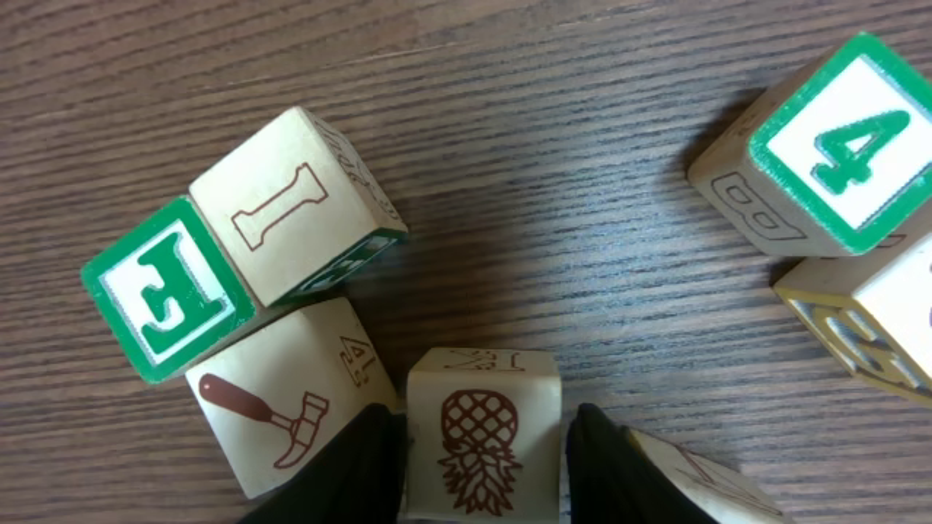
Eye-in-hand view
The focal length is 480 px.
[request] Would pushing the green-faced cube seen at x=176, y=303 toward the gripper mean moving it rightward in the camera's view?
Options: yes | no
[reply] yes
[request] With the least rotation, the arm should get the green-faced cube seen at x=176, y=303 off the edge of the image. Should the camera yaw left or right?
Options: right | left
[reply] right
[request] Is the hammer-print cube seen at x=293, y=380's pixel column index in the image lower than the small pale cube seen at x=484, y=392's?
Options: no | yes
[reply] yes
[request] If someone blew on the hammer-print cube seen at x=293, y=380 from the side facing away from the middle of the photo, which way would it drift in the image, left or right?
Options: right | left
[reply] right
